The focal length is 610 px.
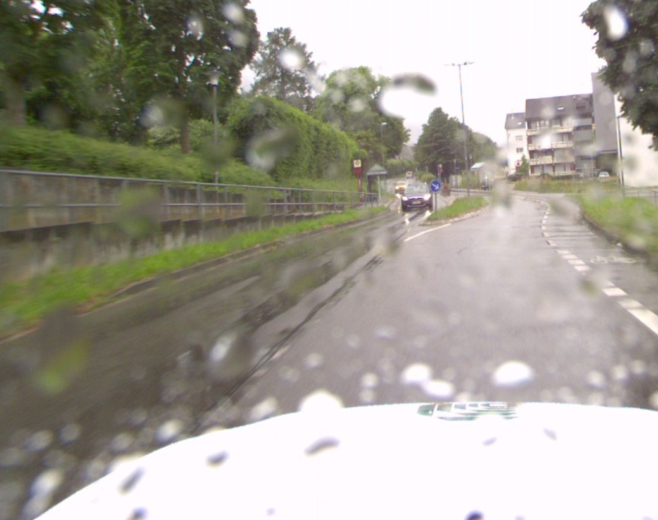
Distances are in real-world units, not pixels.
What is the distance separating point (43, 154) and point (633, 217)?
15.0 meters

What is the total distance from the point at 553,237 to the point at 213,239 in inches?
336

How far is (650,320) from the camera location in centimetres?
610

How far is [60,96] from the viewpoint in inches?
916

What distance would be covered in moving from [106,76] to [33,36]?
8684 mm

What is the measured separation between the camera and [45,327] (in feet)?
29.0

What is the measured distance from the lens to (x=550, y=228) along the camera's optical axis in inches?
669

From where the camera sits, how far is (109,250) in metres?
12.6

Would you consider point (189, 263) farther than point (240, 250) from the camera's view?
No

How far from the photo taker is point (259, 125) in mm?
30920

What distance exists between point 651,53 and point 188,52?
677 inches

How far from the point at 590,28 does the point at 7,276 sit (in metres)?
11.4

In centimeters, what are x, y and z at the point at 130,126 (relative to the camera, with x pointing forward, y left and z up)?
(2965, 862, 612)

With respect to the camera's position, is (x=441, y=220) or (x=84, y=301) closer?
(x=84, y=301)

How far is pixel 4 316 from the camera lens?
8.96 m

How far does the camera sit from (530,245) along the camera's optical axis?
13.4 meters

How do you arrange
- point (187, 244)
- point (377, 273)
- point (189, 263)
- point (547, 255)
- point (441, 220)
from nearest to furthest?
point (377, 273) → point (547, 255) → point (189, 263) → point (187, 244) → point (441, 220)

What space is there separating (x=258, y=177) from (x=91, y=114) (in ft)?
23.0

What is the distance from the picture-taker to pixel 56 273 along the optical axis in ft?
37.0

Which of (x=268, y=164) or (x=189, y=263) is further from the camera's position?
(x=268, y=164)

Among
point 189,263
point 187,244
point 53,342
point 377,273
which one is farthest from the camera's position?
point 187,244

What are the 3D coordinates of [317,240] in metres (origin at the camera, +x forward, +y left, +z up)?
(21.64, 0.23, 0.73)

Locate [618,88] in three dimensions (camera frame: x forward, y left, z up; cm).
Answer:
(1175, -610, 351)
